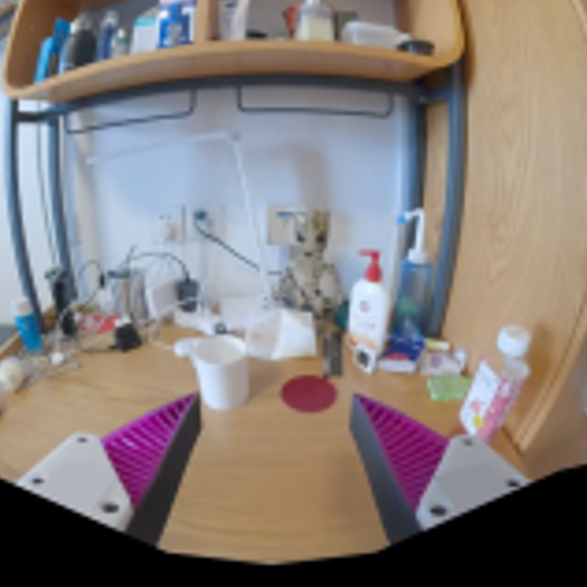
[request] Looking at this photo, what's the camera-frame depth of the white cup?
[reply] 16.7 in
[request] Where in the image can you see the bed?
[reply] no bed in this image
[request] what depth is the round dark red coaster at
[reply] 19.3 in
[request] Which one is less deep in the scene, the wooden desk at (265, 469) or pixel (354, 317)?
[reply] the wooden desk at (265, 469)
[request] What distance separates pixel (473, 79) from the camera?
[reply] 15.6 in
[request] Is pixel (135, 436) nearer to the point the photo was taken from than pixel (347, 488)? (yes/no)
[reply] yes
